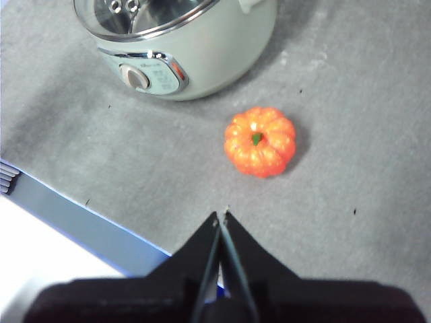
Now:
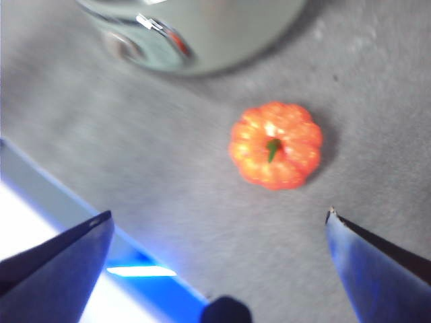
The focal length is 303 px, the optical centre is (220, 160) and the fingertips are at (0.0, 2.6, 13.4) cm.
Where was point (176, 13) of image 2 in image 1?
[176, 45]
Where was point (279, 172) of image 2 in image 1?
[264, 156]
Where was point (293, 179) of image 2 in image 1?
[275, 161]
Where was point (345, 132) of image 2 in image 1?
[313, 129]
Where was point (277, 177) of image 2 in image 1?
[263, 161]
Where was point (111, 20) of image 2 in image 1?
[124, 56]
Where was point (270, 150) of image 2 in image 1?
[255, 140]
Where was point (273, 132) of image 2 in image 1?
[256, 127]
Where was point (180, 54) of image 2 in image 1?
[178, 79]
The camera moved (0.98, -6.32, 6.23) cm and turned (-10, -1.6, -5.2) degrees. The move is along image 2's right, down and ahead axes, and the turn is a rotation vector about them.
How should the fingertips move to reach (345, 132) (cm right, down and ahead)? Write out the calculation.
Match in image 1: (313, 129)
Lens distortion: small
Without the rotation = (313, 129) rotated by (10, 1.6, 5.2) degrees = (330, 83)
Disparity in y = 83 - 132 = -49 px
Pixels from centre = 83 - 160 = -77 px
Depth = (focal length · move down - pixels from centre · move ahead) / disparity = (303 · (-6.32) - (-77) · 6.23) / (-49) = (-1914.96 - (-479.71)) / (-49) = -1435.25 / (-49) = 29.3 cm
Right of the camera = (x - centre x) · depth / focal length = (345 - 220) · 29.3 / 303 = 12.1 cm
Down from the camera = (y - centre y) · depth / focal length = (132 - 160) · 29.3 / 303 = -2.7 cm
From the fingertips = (right, down, depth) - fingertips = (12.1, -2.7, 29.3) - (0.0, 2.6, 13.4) = (12.1, -5.3, 15.9) cm
Between the fingers? no
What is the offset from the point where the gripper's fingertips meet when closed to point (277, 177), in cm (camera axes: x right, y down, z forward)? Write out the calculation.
Match in image 1: (263, 161)
Lens distortion: small
Without the rotation = (263, 161) rotated by (10, 1.6, 5.2) degrees = (274, 112)
Disparity in y = 112 - 177 = -65 px
Pixels from centre = 112 - 160 = -48 px
Depth = (focal length · move down - pixels from centre · move ahead) / disparity = (303 · (-6.32) - (-48) · 6.23) / (-65) = (-1914.96 - (-299.04)) / (-65) = -1615.92 / (-65) = 24.9 cm
Right of the camera = (x - centre x) · depth / focal length = (277 - 220) · 24.9 / 303 = 4.7 cm
Down from the camera = (y - centre y) · depth / focal length = (177 - 160) · 24.9 / 303 = 1.4 cm
From the fingertips = (right, down, depth) - fingertips = (4.7, 1.4, 24.9) - (0.0, 2.6, 13.4) = (4.7, -1.2, 11.5) cm
Between the fingers? no
